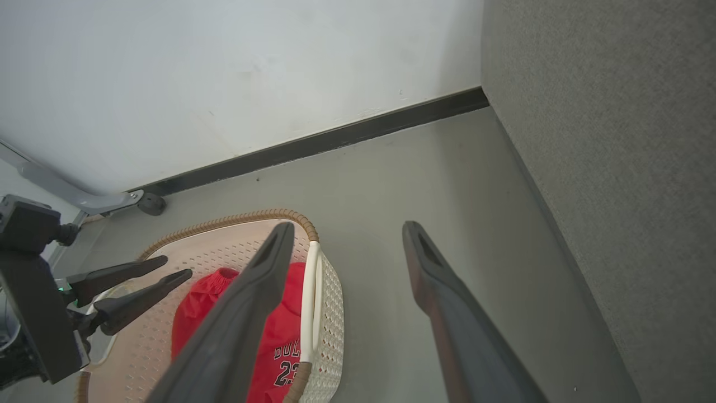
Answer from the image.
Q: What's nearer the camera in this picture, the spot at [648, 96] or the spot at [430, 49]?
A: the spot at [648, 96]
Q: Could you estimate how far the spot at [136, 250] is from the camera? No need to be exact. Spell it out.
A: six hundred fifty-five millimetres
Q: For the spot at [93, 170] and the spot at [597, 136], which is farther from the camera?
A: the spot at [93, 170]
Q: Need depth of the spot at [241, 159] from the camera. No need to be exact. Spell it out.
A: six hundred thirty-six millimetres
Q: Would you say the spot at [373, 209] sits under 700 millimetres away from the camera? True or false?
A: true
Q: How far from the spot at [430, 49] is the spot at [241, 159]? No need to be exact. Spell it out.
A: four hundred fifty-one millimetres
